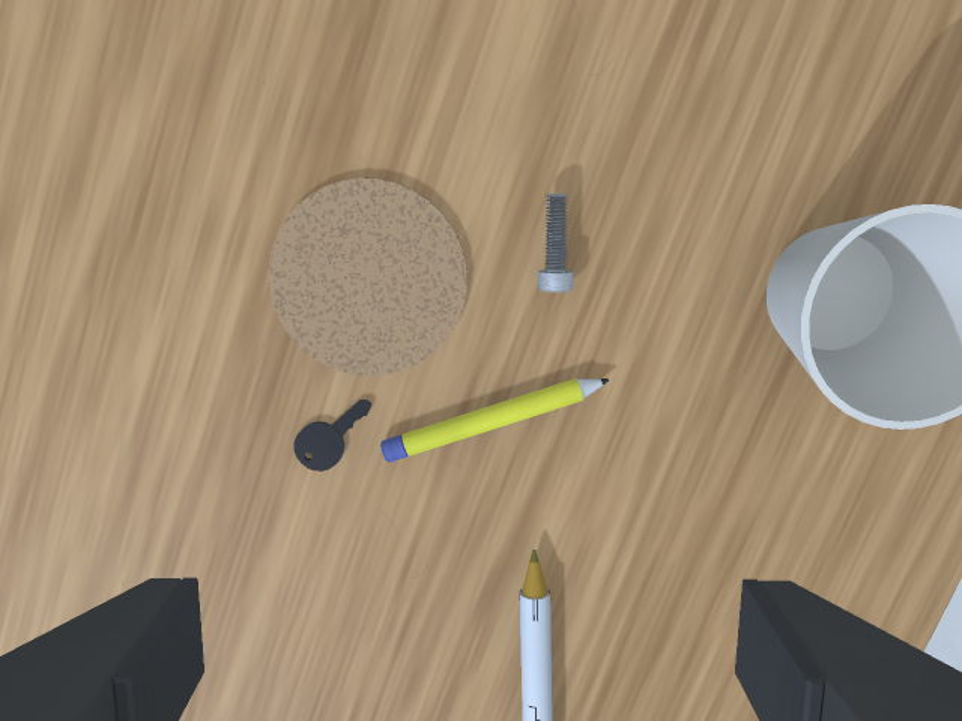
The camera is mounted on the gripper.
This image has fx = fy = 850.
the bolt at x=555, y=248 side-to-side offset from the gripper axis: 36 mm to the right
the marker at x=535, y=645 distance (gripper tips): 292 mm
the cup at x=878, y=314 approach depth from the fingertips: 258 mm
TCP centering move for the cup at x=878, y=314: 183 mm to the right / 3 mm up
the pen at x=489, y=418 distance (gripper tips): 255 mm
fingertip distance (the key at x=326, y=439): 272 mm
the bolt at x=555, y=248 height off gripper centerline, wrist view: 34 mm up
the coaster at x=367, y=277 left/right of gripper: Left
